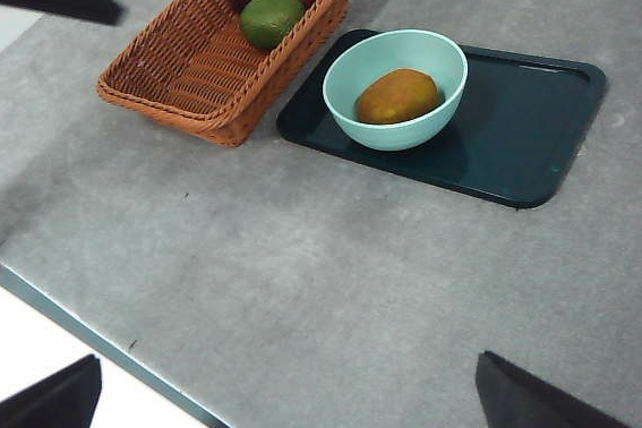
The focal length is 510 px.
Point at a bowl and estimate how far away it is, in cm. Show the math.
Pixel: (429, 52)
Opposite edges: (335, 120), (464, 56)
Apparent span = sqrt((464 - 335)**2 + (120 - 56)**2) = 144 px
Actual span ~ 11.8 cm
Depth = focal length * actual span / apparent span = 510 * 11.8 / 144 = 41.8 cm
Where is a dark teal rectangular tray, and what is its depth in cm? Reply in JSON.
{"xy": [507, 146], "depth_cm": 43.0}
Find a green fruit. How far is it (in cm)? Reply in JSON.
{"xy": [271, 16], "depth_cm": 53.3}
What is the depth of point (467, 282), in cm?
37.9
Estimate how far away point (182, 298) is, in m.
0.44
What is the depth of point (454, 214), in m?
0.41
